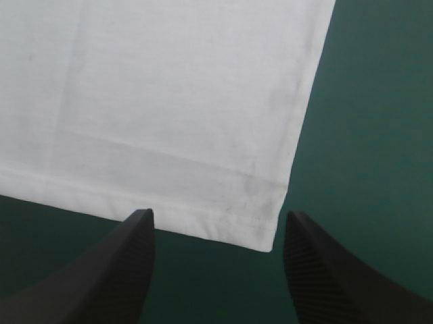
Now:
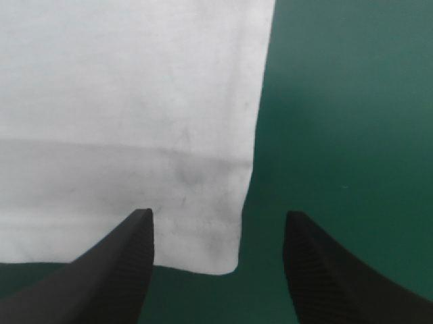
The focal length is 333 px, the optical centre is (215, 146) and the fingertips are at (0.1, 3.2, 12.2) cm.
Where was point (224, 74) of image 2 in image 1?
[278, 136]
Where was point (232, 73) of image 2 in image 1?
[282, 136]
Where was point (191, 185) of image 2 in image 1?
[251, 195]
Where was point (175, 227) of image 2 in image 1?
[238, 220]
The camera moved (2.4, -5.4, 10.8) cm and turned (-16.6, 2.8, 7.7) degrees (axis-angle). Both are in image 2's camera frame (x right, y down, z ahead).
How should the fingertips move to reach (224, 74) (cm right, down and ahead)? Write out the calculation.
Same point in image 1: (278, 136)
Lens distortion: small
Corrected for the turn = (278, 136) rotated by (16.6, -2.8, -7.7) degrees = (256, 29)
Disparity in y = 29 - 74 = -45 px
Pixels from centre = 29 - 146 = -117 px
Depth = (focal length * move down - pixels from centre * move ahead) / disparity = (333 * (-5.4) - (-117) * 10.8) / (-45) = (-1798.2 - (-1263.6)) / (-45) = -534.6 / (-45) = 11.9 cm
Right of the camera = (x - centre x) * depth / focal length = (224 - 215) * 11.9 / 333 = 0.3 cm
Down from the camera = (y - centre y) * depth / focal length = (74 - 146) * 11.9 / 333 = -2.6 cm
Offset = (right, down, depth) - fingertips = (0.3, -2.6, 11.9) - (0.1, 3.2, 12.2) = (0.2, -5.8, -0.3) cm
Between the fingers? no
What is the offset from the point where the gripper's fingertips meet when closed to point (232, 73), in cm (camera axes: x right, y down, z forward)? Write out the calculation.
Same point in image 1: (282, 136)
Lens distortion: small
Corrected for the turn = (282, 136) rotated by (16.6, -2.8, -7.7) degrees = (260, 28)
Disparity in y = 28 - 73 = -45 px
Pixels from centre = 28 - 146 = -118 px
Depth = (focal length * move down - pixels from centre * move ahead) / disparity = (333 * (-5.4) - (-118) * 10.8) / (-45) = (-1798.2 - (-1274.4)) / (-45) = -523.8 / (-45) = 11.6 cm
Right of the camera = (x - centre x) * depth / focal length = (232 - 215) * 11.6 / 333 = 0.6 cm
Down from the camera = (y - centre y) * depth / focal length = (73 - 146) * 11.6 / 333 = -2.5 cm
Offset = (right, down, depth) - fingertips = (0.6, -2.5, 11.6) - (0.1, 3.2, 12.2) = (0.5, -5.7, -0.6) cm
Between the fingers? no
